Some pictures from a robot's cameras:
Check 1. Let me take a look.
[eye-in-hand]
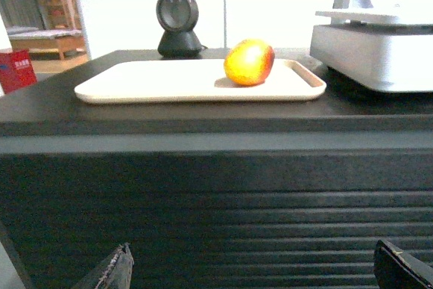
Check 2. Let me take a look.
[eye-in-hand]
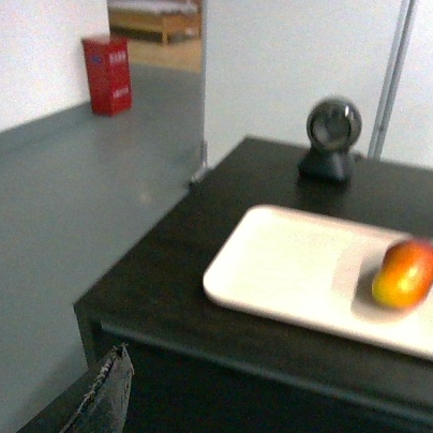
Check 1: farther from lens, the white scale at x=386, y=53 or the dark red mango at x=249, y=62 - The dark red mango.
